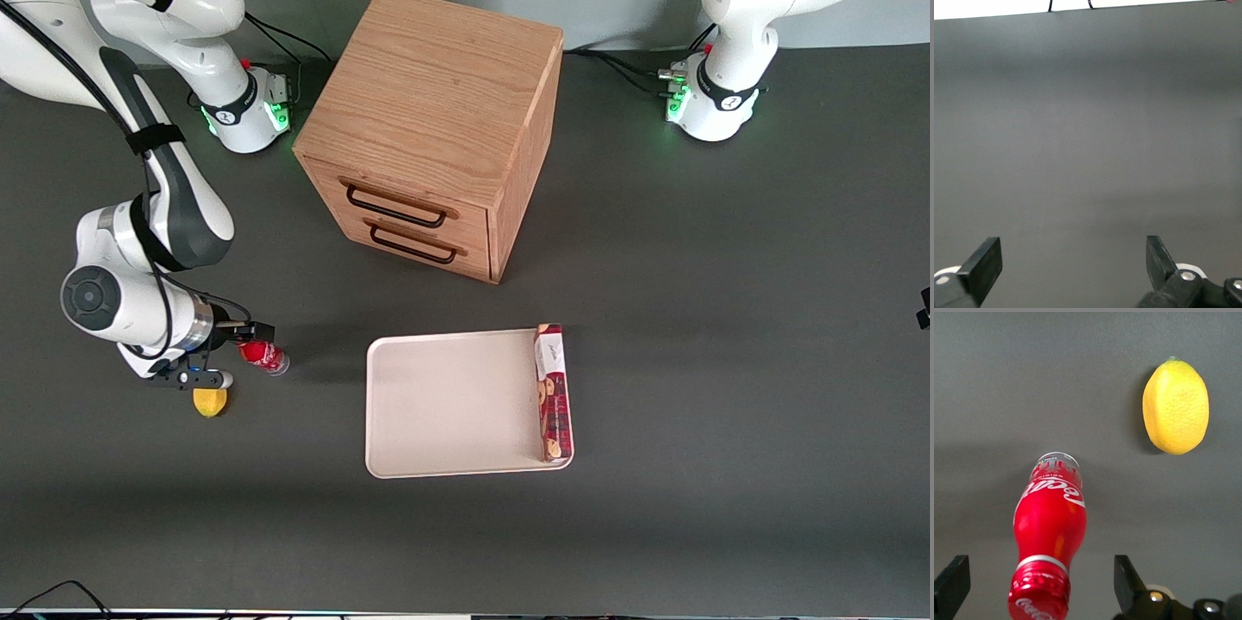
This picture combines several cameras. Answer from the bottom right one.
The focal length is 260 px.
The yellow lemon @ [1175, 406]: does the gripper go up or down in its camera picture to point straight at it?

up

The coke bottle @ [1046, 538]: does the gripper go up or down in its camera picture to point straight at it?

up

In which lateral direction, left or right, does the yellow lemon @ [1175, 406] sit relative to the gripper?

right

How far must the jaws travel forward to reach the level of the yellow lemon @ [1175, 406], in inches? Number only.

2.9

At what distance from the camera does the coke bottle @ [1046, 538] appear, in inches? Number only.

5.4

